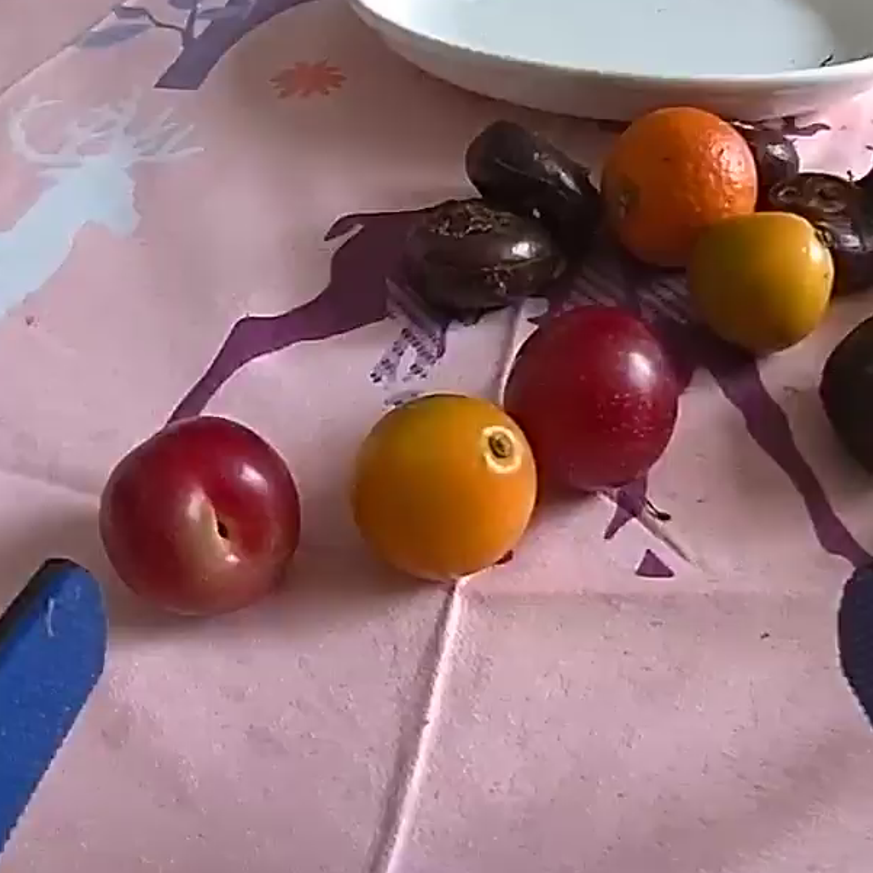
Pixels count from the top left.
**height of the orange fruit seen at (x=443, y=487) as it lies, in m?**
0.032 meters

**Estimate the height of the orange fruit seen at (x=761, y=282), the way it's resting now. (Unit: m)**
0.031 meters

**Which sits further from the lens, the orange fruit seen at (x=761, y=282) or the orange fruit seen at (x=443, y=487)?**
the orange fruit seen at (x=761, y=282)

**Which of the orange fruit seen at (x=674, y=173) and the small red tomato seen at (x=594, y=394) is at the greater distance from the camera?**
the orange fruit

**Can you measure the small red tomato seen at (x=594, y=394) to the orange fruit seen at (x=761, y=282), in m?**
0.058 meters

